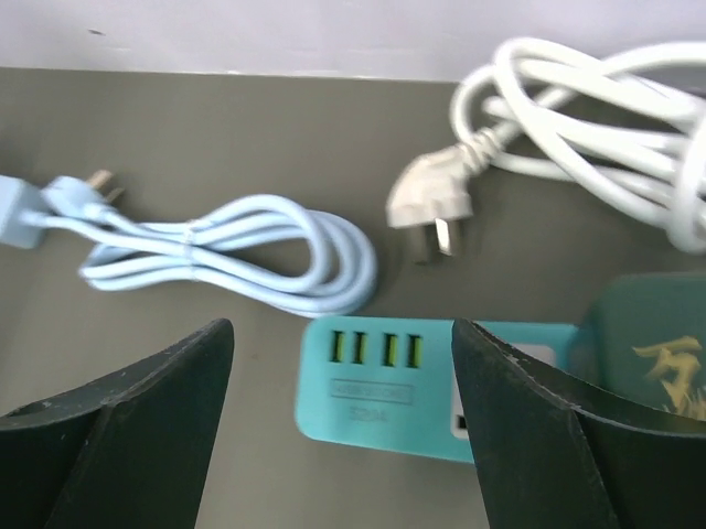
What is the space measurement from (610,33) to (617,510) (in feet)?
0.58

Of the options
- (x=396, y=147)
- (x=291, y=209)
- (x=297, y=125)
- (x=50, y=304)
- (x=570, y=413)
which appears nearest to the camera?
(x=570, y=413)

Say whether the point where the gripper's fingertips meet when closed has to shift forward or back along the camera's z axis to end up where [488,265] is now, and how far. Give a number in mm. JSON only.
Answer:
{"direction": "forward", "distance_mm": 40}

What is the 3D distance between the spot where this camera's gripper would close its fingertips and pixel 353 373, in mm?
27

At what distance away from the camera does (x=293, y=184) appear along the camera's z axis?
0.24 m

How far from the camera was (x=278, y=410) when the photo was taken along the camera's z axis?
20.6cm

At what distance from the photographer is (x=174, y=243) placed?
219mm

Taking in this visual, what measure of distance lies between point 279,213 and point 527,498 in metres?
0.14

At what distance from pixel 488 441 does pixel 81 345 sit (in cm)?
25.0

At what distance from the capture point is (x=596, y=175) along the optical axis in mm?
151

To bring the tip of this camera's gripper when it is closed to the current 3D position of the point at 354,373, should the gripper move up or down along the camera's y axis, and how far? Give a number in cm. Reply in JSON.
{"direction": "down", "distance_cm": 2.0}

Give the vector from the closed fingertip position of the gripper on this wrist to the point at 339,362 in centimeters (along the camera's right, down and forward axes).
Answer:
(-0.2, 1.7, 2.1)

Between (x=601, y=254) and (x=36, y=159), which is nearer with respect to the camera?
(x=601, y=254)

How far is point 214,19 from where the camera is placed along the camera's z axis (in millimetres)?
232

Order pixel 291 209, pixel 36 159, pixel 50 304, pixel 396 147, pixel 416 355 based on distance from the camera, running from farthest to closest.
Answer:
pixel 36 159, pixel 50 304, pixel 396 147, pixel 291 209, pixel 416 355

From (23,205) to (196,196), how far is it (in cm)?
12.6

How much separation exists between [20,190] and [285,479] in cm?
25.3

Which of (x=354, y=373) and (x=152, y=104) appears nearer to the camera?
(x=354, y=373)

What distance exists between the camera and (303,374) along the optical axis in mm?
174

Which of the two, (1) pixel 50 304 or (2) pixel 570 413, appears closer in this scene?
(2) pixel 570 413

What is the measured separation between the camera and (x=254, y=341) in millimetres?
220

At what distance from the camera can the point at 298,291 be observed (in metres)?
0.20

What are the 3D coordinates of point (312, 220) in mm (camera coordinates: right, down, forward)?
(-17, -20, 181)

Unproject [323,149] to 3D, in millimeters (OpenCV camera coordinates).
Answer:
(-16, -65, 236)

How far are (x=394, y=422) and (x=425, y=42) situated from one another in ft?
0.56

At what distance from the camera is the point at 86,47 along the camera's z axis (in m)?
0.30

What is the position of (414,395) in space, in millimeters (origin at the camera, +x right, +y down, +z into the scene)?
(22, 46, 156)
